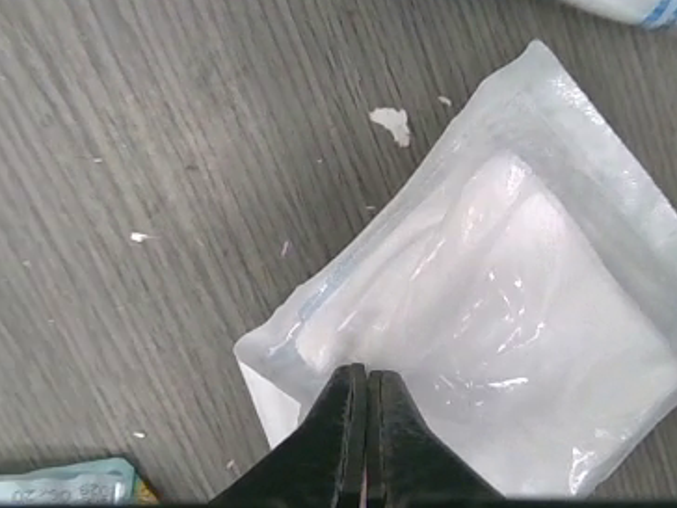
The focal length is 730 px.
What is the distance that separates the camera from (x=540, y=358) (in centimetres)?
16.4

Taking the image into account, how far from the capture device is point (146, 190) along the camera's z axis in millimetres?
167

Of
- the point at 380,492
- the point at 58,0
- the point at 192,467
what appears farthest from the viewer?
the point at 192,467

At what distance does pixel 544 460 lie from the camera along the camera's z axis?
16.9 cm

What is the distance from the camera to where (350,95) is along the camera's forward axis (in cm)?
16.4

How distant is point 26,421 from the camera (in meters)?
0.177

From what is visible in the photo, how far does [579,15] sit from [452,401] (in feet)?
0.298

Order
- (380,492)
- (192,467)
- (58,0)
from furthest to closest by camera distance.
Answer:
(192,467) > (58,0) > (380,492)

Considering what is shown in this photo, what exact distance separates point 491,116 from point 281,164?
0.048 meters

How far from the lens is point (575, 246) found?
0.160 m

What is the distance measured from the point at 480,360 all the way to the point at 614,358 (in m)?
0.032

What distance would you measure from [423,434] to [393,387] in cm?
2.5

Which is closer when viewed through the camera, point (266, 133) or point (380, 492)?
point (380, 492)

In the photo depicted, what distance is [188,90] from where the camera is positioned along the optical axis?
16.2 cm

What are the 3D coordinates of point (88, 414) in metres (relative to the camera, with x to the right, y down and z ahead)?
(-0.060, 0.039, 0.177)

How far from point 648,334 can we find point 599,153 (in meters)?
0.043

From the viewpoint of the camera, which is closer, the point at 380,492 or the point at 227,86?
the point at 380,492

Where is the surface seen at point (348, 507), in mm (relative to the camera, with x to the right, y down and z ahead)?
(1, 28, 81)

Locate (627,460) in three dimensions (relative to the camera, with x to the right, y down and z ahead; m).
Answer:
(0.077, 0.055, 0.187)

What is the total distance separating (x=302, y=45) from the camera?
161 mm

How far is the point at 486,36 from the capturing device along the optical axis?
162mm

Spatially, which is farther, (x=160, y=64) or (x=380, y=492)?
(x=160, y=64)

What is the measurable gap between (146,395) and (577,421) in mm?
103
